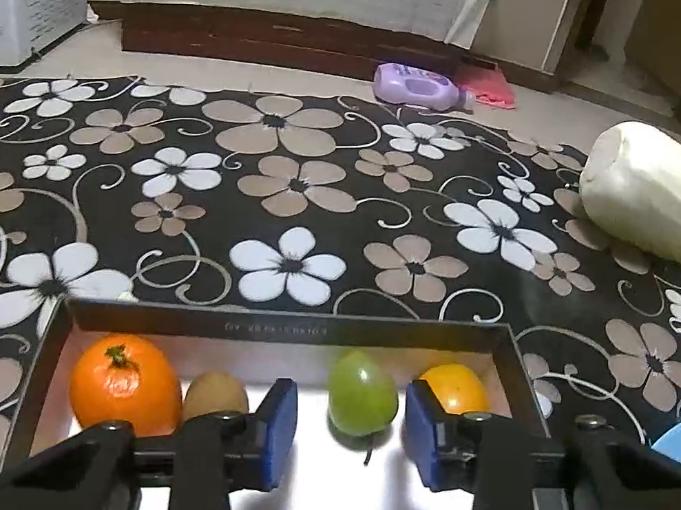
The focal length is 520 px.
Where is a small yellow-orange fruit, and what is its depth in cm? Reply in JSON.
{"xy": [457, 386], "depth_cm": 18.7}
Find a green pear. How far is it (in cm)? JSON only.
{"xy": [362, 402], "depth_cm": 18.4}
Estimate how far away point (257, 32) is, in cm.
153.5
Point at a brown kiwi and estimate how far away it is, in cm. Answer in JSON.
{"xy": [214, 396], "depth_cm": 17.4}
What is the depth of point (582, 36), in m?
2.788
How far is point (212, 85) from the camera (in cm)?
145.3
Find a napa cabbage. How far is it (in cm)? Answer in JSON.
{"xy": [677, 209], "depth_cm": 30.3}
